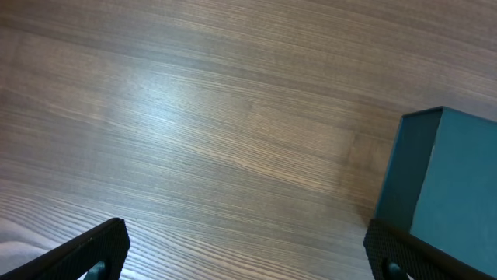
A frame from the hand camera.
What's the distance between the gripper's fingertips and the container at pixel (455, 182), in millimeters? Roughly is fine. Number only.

327

